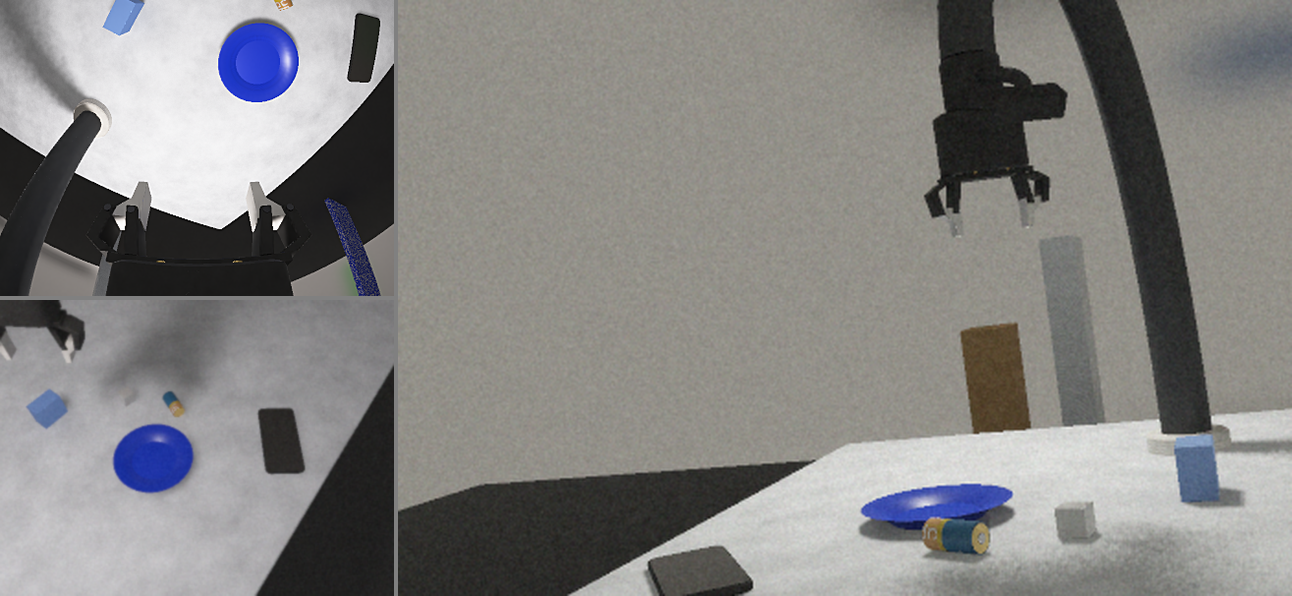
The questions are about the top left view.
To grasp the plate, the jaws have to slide right.
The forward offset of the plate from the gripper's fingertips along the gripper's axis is 10 inches.
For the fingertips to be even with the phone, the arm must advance 10 inches.
